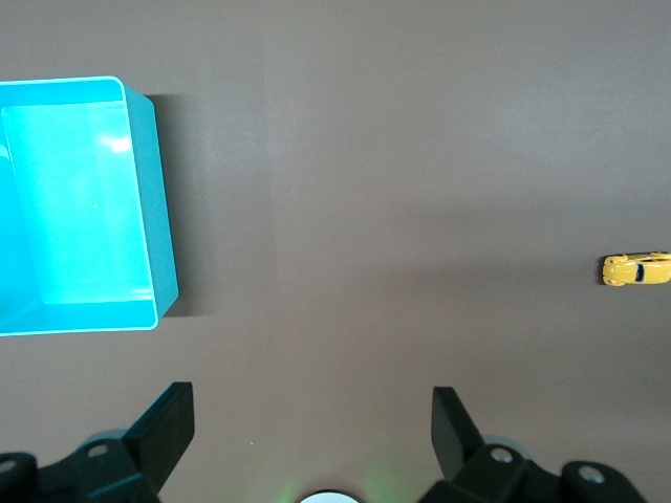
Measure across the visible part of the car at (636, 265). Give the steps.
Physical size ≈ 4.5 cm
Edge pixels: (636, 253), (637, 283)
Size in pixels = √((637 − 636)² + (283 − 253)²) = 30 px
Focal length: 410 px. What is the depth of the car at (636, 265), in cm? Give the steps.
Distance = focal length × physical size ÷ size in pixels = 410 × 4.5 ÷ 30 = 61.5 cm
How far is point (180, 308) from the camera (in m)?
0.644
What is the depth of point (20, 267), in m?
0.604
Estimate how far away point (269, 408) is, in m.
0.681
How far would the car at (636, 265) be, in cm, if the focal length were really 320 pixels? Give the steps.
Distance = focal length × physical size ÷ size in pixels = 320 × 4.5 ÷ 30 = 48.0 cm
